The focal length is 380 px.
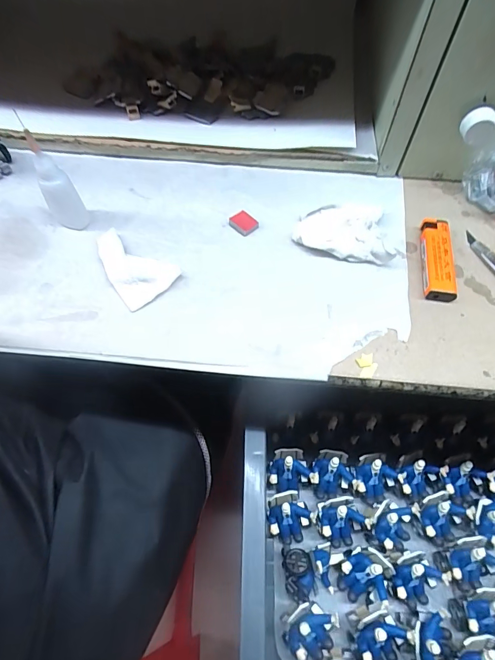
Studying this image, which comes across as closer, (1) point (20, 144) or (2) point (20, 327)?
(2) point (20, 327)

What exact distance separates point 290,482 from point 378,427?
0.413ft

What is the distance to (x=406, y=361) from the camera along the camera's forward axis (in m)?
0.28

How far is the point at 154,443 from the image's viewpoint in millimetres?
387

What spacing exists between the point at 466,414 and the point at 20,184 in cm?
55.5

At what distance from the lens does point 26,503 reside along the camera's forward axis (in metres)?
0.32

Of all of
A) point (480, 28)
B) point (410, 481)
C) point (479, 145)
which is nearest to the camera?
point (480, 28)

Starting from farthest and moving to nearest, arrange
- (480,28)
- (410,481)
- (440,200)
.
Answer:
1. (410,481)
2. (440,200)
3. (480,28)

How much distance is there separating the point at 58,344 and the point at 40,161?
0.14 meters

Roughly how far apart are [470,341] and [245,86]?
338 mm

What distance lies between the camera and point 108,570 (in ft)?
1.02

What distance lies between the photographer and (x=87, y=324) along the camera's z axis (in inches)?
11.76

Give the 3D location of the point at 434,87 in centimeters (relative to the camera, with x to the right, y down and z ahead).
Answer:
(15.0, -19.4, 30.4)

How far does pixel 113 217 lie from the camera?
13.95 inches

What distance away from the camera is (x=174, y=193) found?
0.37 m

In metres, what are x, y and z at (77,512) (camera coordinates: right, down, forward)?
(-0.143, 0.153, 0.319)

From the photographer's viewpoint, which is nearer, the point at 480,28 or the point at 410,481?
the point at 480,28

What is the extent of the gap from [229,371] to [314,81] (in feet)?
1.14

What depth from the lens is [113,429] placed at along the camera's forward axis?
1.248 ft

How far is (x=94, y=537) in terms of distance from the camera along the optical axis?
318 mm

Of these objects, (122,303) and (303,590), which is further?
(303,590)

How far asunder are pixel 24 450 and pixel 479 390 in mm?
389

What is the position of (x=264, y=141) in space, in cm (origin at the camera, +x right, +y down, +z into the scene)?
(1.7, -19.6, 39.6)
